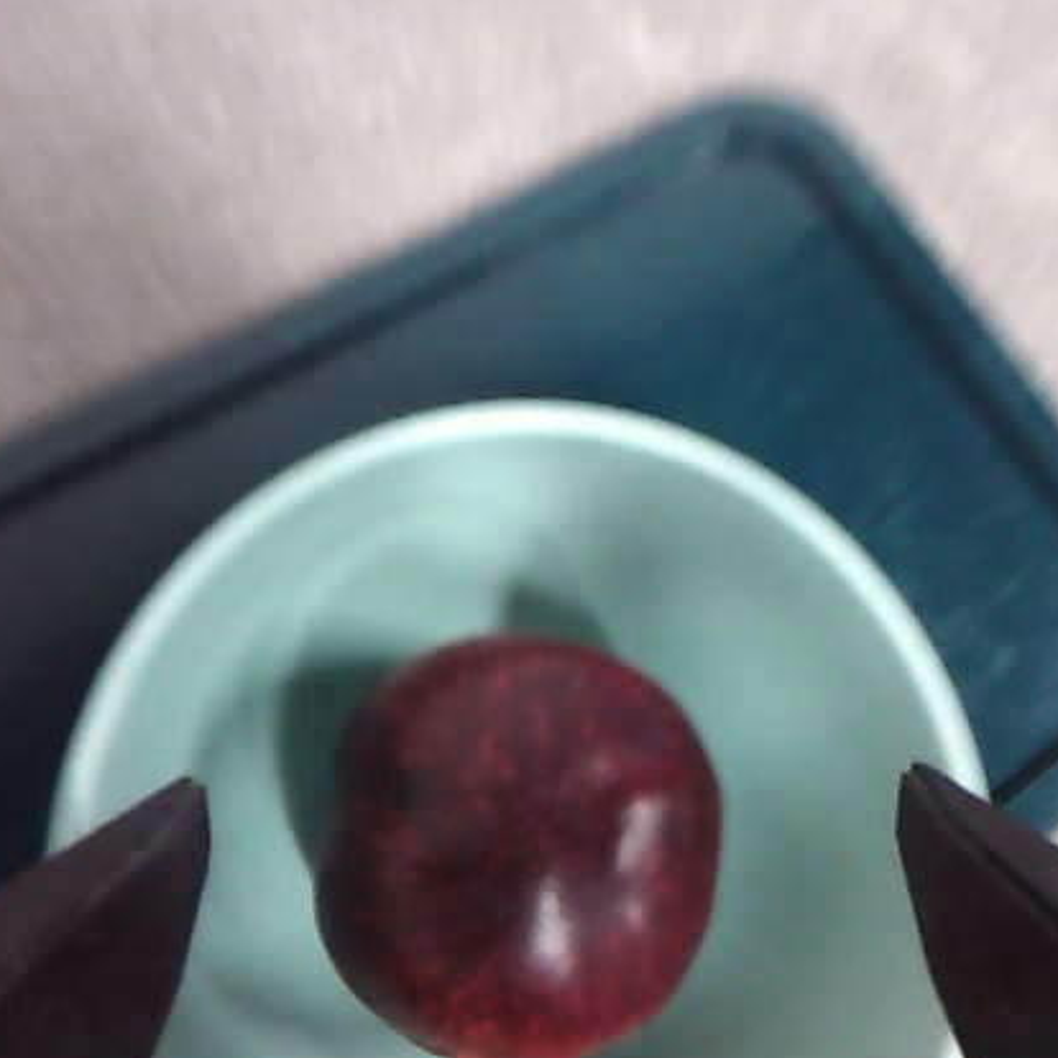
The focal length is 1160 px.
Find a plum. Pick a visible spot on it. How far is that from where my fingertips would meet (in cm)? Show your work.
Where the fingertips would meet: at (568, 804), depth: about 12.3 cm
Plum: at (520, 849), depth: about 14.8 cm
Ahead = object depth - fingertip depth = 14.8 - 12.3 = 2.5 cm
Right of the fingertips: about -0.6 cm
Down from the fingertips: about 1.2 cm
Total distance = sqrt(ahead^2 + right^2 + down^2) = sqrt(2.5^2 + (-0.6)^2 + 1.2^2) = 2.8 cm
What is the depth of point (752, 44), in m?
0.269
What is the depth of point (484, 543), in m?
0.205
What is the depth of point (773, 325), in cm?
24.6
